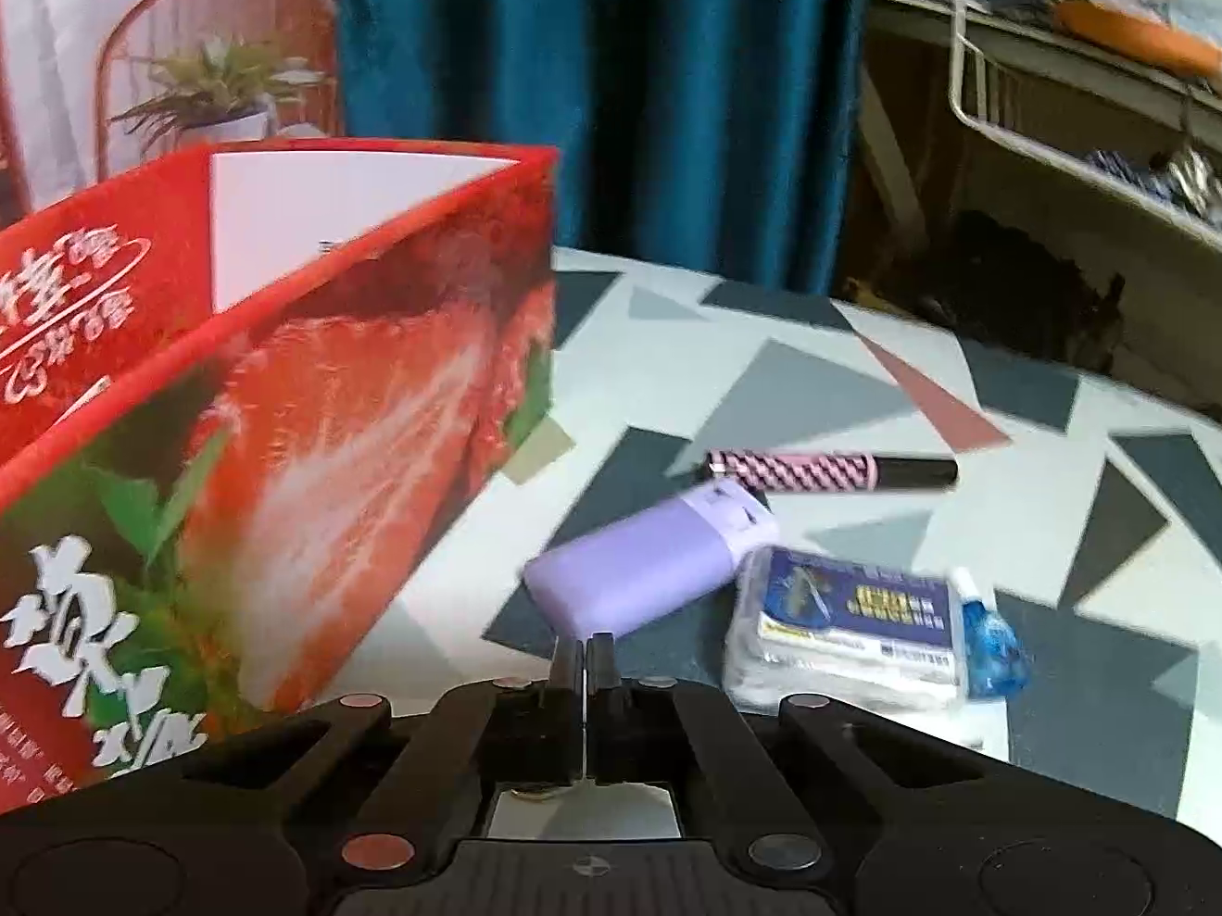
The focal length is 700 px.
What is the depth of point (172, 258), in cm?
33.1
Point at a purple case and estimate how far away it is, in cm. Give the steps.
Location: (648, 563)
Edges: (630, 515), (673, 612)
Span in pixels = √((673 - 630)² + (612 - 515)²) = 106 px
Real span ≈ 3.9 cm
Depth = focal length · real span / span in pixels = 700 · 3.9 / 106 = 25.8 cm
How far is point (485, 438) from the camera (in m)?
0.281
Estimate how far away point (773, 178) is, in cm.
57.8
